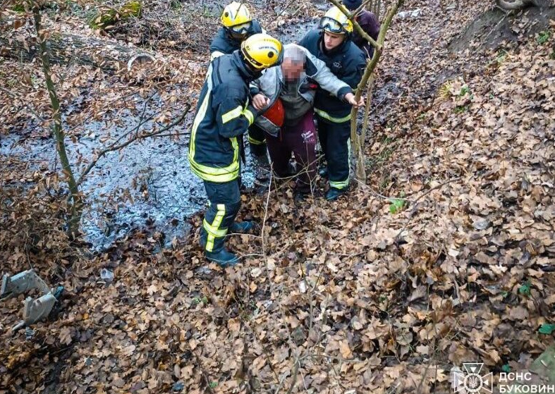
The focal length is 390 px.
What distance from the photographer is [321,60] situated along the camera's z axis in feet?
17.0

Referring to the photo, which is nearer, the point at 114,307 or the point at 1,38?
the point at 114,307

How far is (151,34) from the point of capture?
11.0 m

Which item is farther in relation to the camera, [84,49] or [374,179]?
[84,49]

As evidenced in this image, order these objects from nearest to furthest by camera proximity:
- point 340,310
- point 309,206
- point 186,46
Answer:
point 340,310
point 309,206
point 186,46

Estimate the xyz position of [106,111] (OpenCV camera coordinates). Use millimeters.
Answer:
(-2764, -1383, 6379)

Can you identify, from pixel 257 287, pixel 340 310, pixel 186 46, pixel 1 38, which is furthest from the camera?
pixel 186 46

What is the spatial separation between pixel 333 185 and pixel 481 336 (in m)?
3.24

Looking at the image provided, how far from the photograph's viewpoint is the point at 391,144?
661 centimetres

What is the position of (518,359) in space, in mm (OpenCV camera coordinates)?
(1779, 1196, 2863)

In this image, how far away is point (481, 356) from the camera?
296cm

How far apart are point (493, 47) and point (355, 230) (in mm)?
4944

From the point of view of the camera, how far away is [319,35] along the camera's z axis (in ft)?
17.1

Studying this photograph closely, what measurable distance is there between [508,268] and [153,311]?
391cm

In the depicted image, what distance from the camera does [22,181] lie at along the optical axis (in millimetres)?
6434

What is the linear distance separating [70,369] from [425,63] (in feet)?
28.0

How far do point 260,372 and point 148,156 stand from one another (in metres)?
4.88

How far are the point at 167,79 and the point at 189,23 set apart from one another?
5471 mm

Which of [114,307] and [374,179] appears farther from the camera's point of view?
[374,179]

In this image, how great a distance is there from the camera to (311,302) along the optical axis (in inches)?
126

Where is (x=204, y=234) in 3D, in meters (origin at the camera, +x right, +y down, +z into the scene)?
(-1.04, 0.53, 5.57)

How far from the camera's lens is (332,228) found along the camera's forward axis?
5.34m

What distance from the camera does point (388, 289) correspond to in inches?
150
